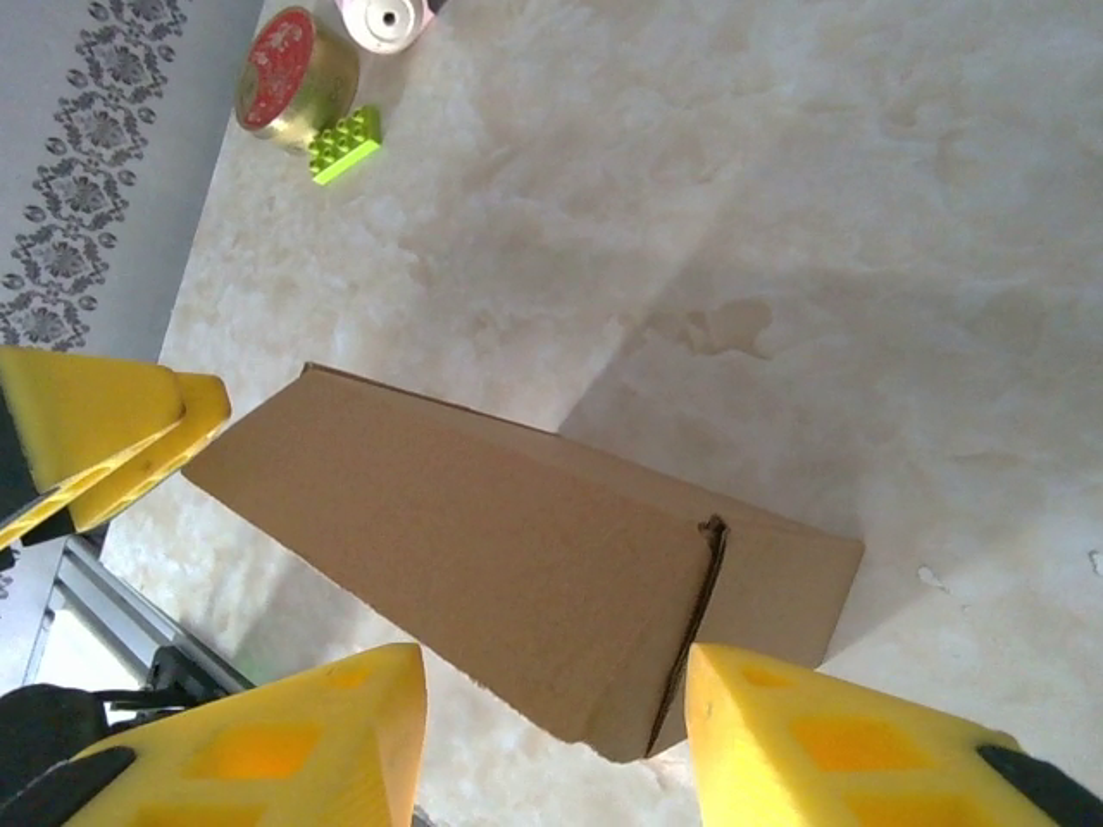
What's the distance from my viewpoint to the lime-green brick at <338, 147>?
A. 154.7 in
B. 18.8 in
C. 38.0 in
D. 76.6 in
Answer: B. 18.8 in
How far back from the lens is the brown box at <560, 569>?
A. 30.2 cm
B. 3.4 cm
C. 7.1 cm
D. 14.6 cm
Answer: D. 14.6 cm
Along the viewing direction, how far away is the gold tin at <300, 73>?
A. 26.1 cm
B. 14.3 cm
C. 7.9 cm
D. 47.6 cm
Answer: D. 47.6 cm
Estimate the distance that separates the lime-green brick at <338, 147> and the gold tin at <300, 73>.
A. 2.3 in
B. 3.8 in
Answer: A. 2.3 in
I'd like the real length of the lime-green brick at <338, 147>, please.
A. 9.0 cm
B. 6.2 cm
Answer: B. 6.2 cm
